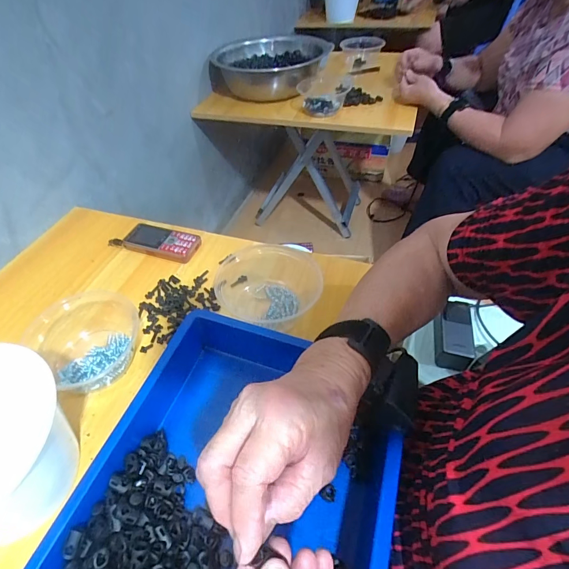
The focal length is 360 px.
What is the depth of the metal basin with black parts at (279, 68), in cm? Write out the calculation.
Edge pixels: (209, 63), (333, 47)
Real span parallel to the image plane: about 37.8 cm
Apparent span = sqrt((333 - 209)^2 + (63 - 47)^2) = 125 px
Distance = focal length * real span / apparent span = 360 * 37.8 / 125 = 108.9 cm
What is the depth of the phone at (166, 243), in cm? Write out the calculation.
Edge pixels: (127, 233), (196, 251)
Real span parallel to the image plane: about 12.1 cm
Apparent span = sqrt((196 - 127)^2 + (251 - 233)^2) = 71 px
Distance = focal length * real span / apparent span = 360 * 12.1 / 71 = 61.4 cm
